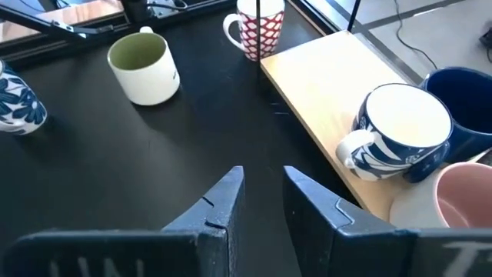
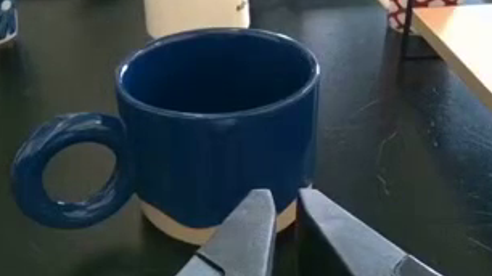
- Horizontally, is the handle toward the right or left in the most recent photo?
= left
